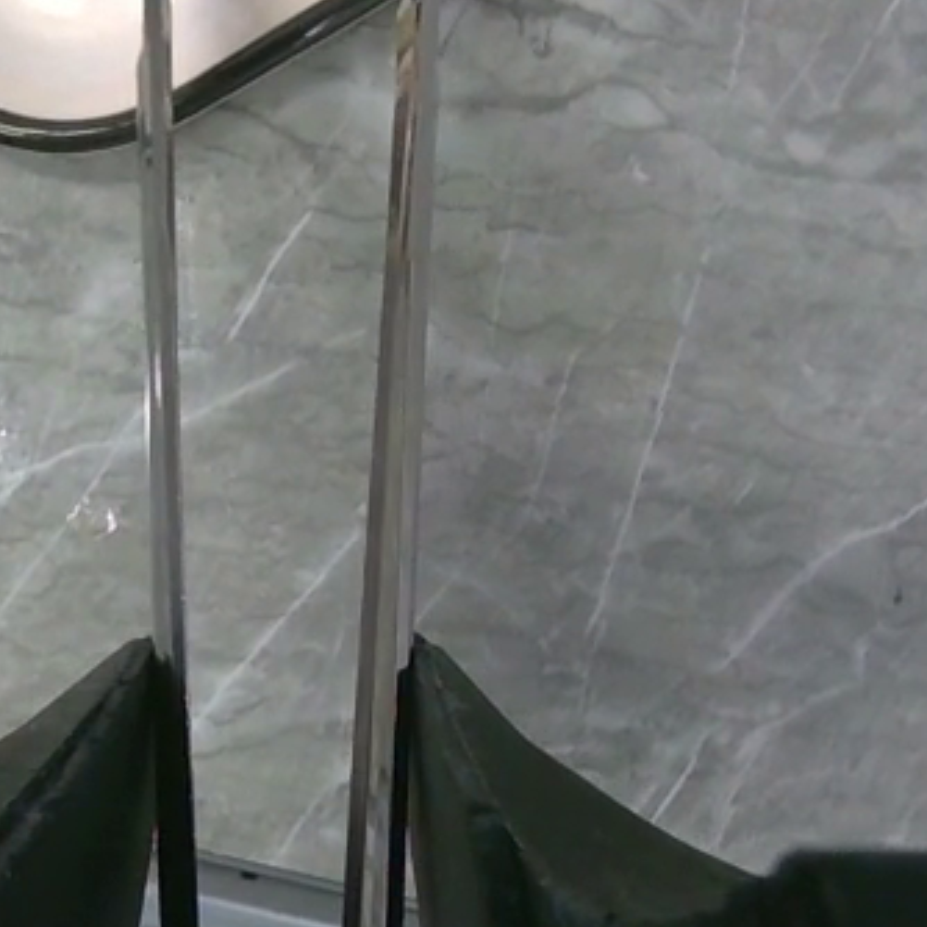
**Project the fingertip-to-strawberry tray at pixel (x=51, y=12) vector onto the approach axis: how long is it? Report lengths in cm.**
The strawberry tray at pixel (x=51, y=12): 12.9 centimeters.

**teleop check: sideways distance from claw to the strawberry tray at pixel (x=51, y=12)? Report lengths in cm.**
I'd say 4.7 centimeters to the left.

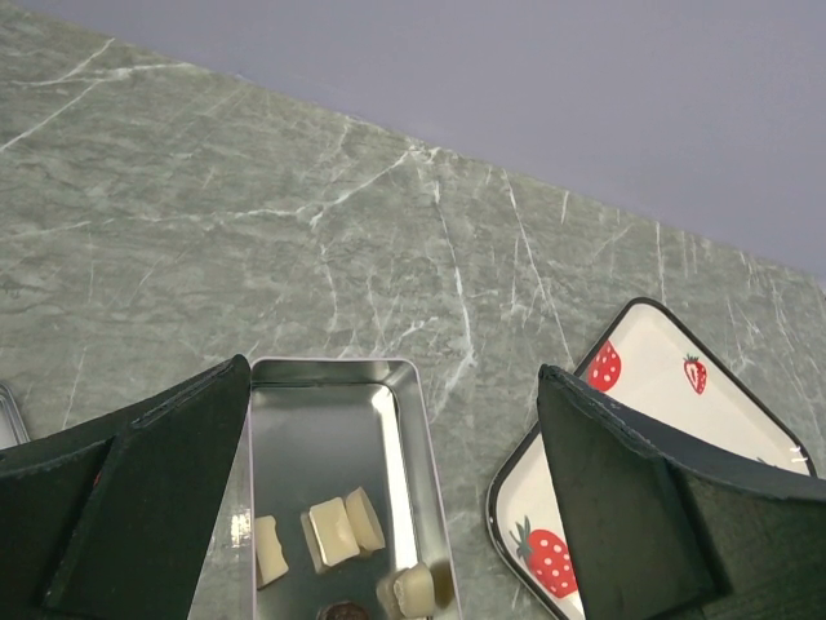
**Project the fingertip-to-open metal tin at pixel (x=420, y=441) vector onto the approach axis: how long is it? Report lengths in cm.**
The open metal tin at pixel (x=420, y=441): 7.4 centimeters.

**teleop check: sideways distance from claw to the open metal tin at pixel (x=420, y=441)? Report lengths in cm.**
I'd say 1.1 centimeters to the right.

